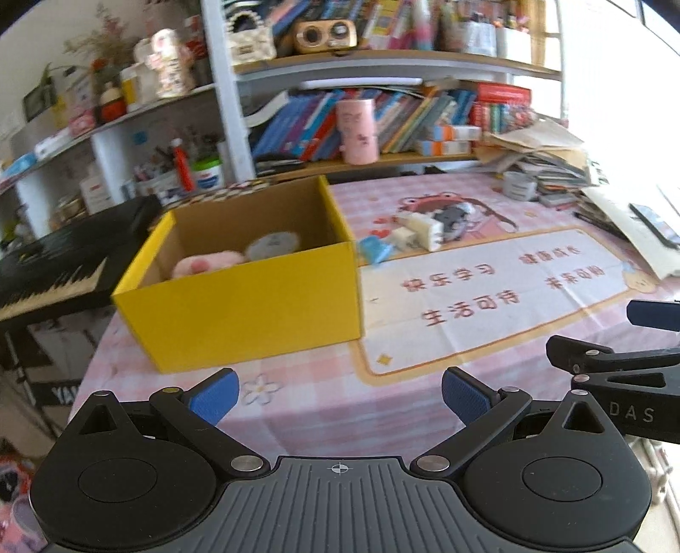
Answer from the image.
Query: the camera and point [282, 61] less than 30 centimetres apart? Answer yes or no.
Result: no
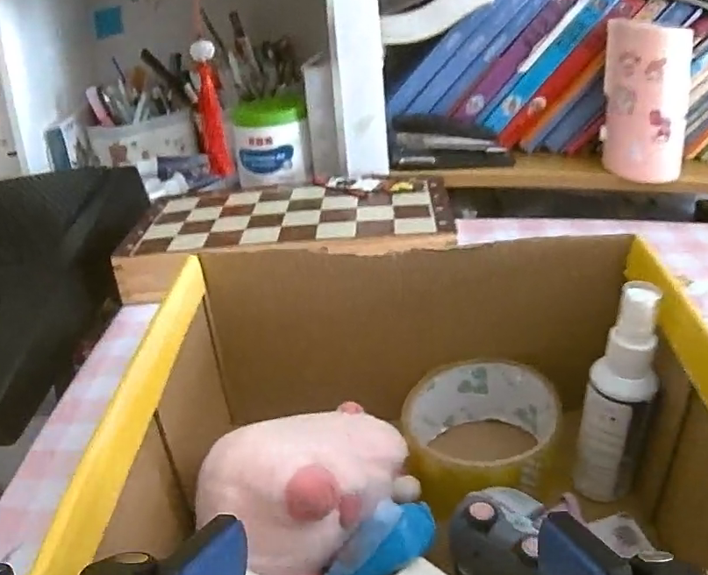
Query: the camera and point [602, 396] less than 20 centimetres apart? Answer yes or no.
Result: no
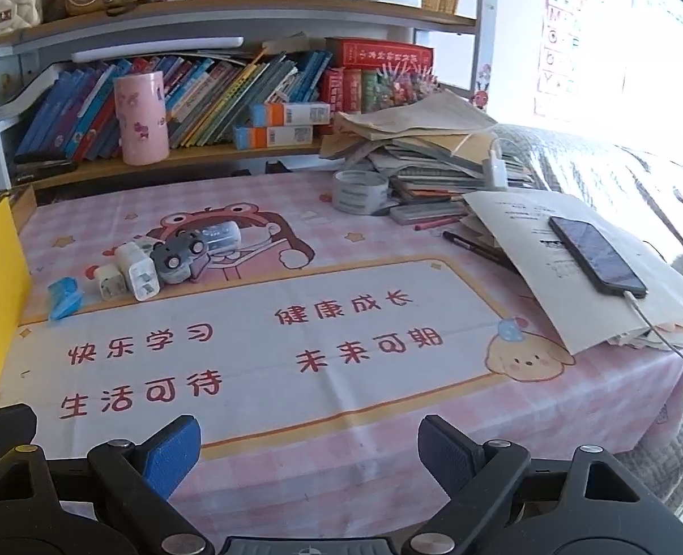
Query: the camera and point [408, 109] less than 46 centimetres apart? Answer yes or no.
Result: no
